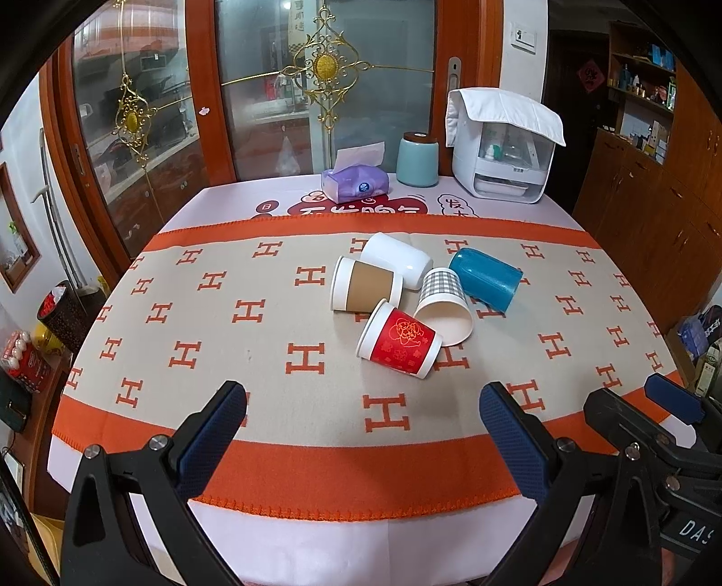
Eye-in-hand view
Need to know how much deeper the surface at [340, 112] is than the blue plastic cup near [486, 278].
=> About 29.4 centimeters.
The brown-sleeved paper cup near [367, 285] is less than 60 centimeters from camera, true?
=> Yes.
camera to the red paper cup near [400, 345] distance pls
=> About 27.7 centimeters.
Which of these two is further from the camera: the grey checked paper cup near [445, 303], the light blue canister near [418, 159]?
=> The light blue canister.
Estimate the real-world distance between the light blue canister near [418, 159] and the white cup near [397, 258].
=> About 39.8 centimeters.
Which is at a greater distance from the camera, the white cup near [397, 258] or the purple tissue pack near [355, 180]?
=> The purple tissue pack.
